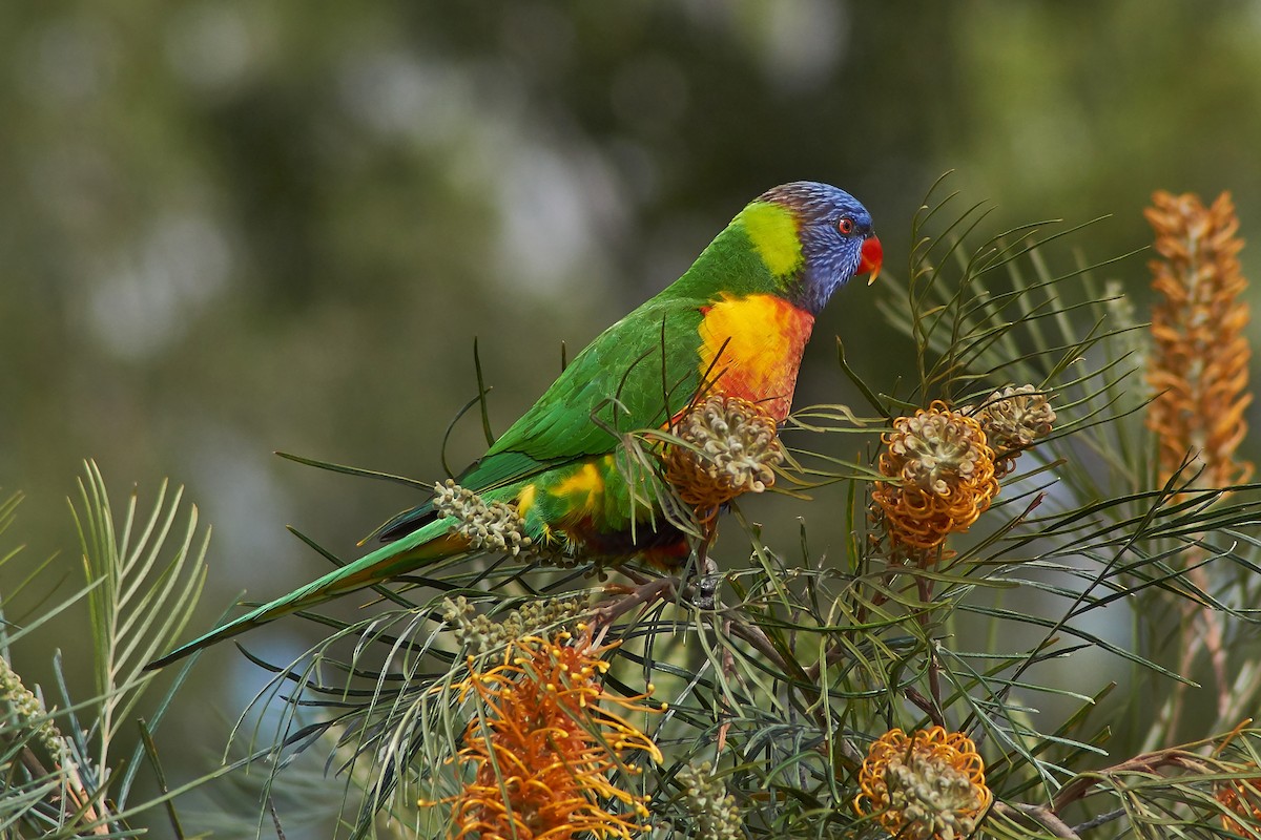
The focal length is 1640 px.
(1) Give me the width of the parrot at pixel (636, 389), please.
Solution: About 78 mm across.
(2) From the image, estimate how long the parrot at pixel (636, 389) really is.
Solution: I'd say 280 mm.
